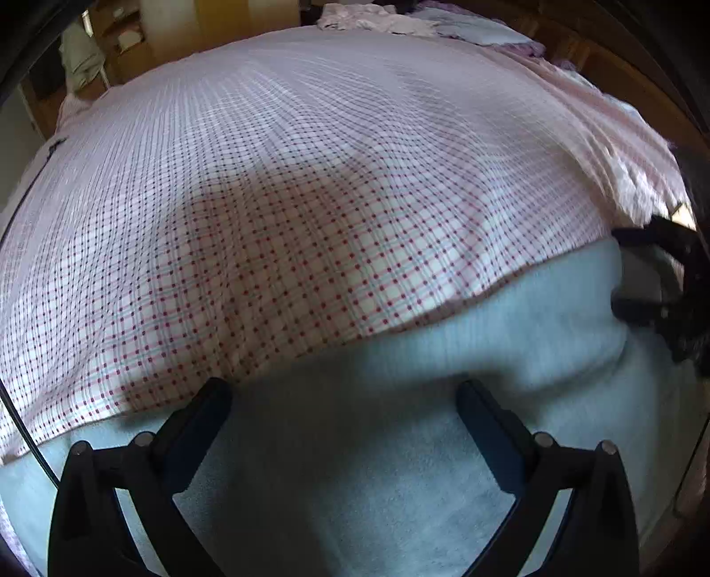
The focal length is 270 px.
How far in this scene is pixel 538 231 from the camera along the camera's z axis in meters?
0.116

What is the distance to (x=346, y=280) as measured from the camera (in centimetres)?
10.0

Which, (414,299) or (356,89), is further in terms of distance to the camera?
(356,89)

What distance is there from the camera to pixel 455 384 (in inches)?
3.80

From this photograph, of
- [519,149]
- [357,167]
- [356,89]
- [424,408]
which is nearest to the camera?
[424,408]

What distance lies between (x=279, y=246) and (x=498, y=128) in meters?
0.210

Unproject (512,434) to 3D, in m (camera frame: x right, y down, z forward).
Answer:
(0.049, 0.038, 0.061)

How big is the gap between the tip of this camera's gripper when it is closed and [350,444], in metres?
0.047

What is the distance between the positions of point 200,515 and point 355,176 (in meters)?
0.166

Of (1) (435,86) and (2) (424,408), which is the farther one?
(1) (435,86)

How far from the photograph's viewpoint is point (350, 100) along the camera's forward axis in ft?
0.581

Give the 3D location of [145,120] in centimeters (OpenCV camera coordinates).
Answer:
(-24.0, -22.1, 20.6)

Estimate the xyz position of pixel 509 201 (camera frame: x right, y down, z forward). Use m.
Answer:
(0.092, -0.056, 0.123)

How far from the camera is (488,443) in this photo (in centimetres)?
7.0

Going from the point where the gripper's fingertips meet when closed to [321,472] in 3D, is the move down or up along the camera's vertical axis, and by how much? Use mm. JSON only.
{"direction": "down", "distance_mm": 24}

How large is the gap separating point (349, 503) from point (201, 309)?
0.294 feet

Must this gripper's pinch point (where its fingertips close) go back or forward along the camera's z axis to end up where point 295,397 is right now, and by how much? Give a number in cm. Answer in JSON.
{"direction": "back", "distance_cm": 4.0}

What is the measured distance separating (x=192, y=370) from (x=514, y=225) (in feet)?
0.519

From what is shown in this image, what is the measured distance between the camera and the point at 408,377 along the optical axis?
9.6cm

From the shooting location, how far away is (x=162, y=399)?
0.261 ft

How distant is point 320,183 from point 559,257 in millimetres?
131

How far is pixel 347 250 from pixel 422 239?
33 mm

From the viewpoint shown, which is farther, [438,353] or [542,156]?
[542,156]

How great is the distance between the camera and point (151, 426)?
0.076 metres

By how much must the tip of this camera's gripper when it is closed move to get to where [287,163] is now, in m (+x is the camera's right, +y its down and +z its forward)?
(-0.031, -0.111, 0.002)

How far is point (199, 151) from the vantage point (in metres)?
0.146

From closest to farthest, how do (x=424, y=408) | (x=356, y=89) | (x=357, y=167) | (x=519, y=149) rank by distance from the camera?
(x=424, y=408) → (x=357, y=167) → (x=519, y=149) → (x=356, y=89)
